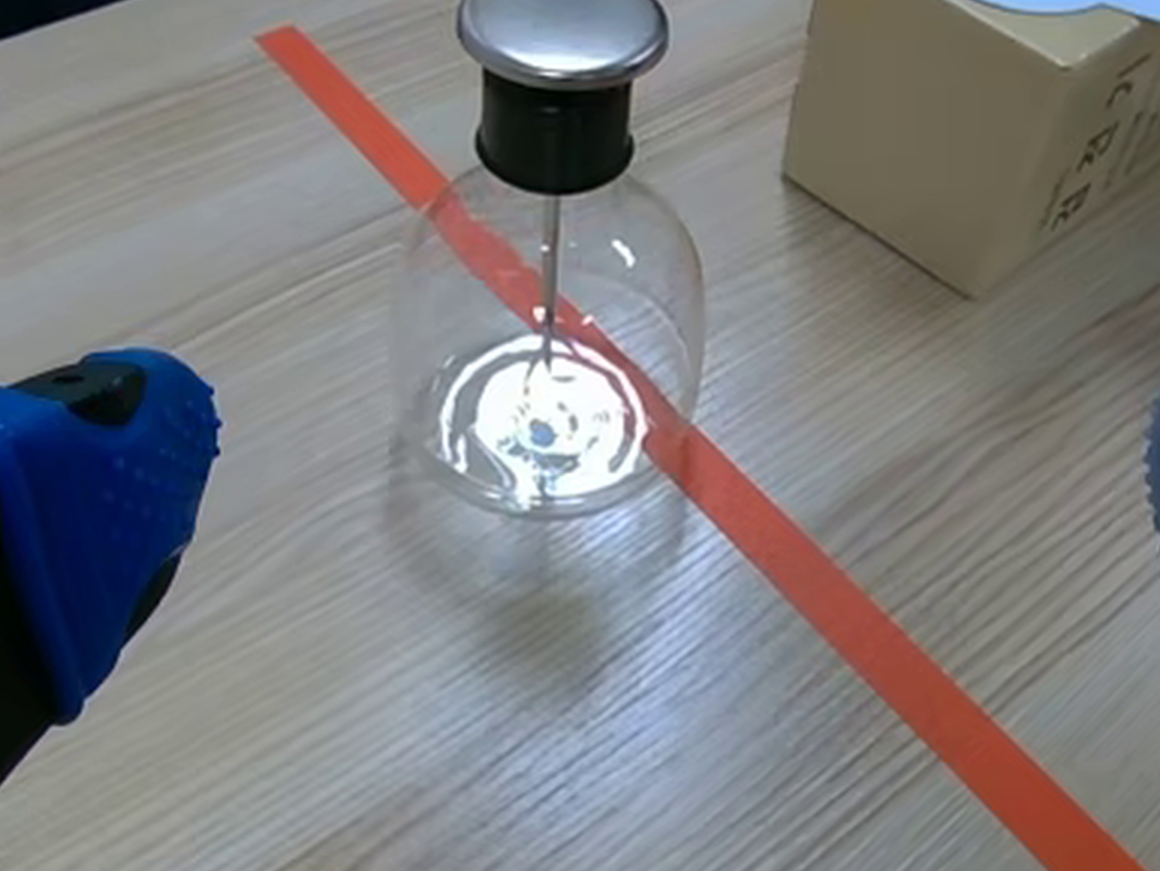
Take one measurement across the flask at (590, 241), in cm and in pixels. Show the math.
Real span ≈ 7.9 cm
Edges: (408, 241), (691, 241)
Span in pixels = 691 − 408 = 283 px
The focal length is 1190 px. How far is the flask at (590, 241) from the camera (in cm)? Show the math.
Depth = focal length × real span / span in pixels = 1190 × 7.9 / 283 = 33.2 cm
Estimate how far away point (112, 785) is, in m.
0.30
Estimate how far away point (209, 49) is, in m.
0.51
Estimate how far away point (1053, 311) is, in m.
0.42
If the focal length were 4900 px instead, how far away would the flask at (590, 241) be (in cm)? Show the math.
Depth = focal length × real span / span in pixels = 4900 × 7.9 / 283 = 136.8 cm
